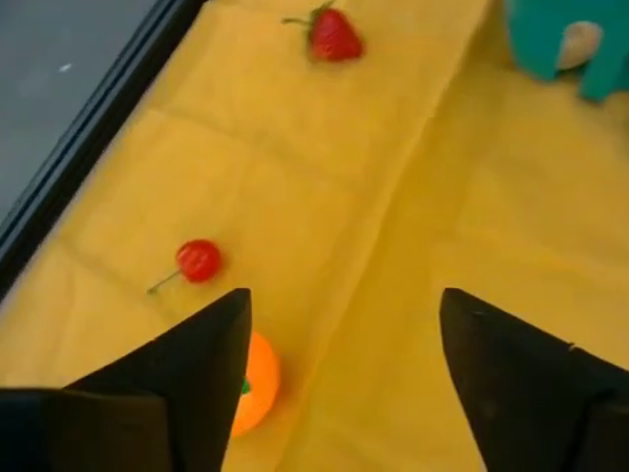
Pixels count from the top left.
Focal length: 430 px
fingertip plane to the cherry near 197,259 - 13 centimeters
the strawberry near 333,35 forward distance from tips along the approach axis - 21 centimeters
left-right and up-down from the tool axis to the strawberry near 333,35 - Right 1 centimeter, up 8 centimeters
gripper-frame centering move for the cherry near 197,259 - Left 7 centimeters, then down 4 centimeters
